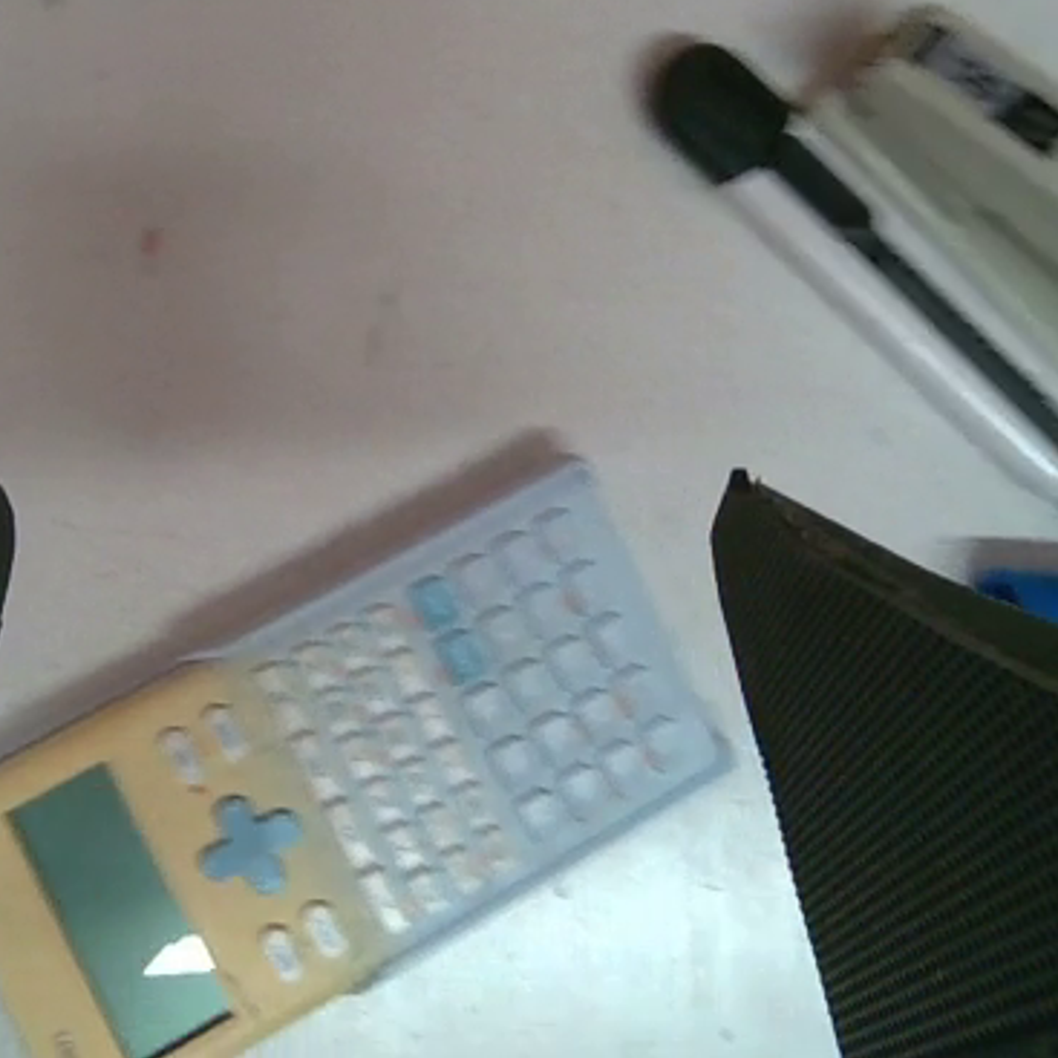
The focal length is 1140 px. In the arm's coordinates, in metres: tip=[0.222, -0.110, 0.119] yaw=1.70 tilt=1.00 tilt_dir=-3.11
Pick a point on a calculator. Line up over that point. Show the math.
Calculator: at (246, 837)
Spot straight below the gripper: (290, 504)
Offset right in the picture ≈ -0.010 m
Offset up in the picture ≈ -0.069 m
Picture right, in the arm's axes = (cos(yaw), sin(yaw)) = (cos(1.70), sin(1.70)) = (-0.129, 0.992)
Picture up, in the arm's axes = (-sin(yaw), cos(yaw)) = (-0.992, -0.129)
Move = offset right × picture right + offset up × picture up = -0.010 × (-0.129, 0.992) + (-0.069) × (-0.992, -0.129) = (0.070, -0.001) m
New position = tip + move = (0.222, -0.110) + (0.070, -0.001) = (0.292, -0.111) m
Length of the move = √(0.070² + (-0.001)²) = 0.070 m
Lined up to begin with (within 0.02 m)? 0.070 ≥ 0.02, so no
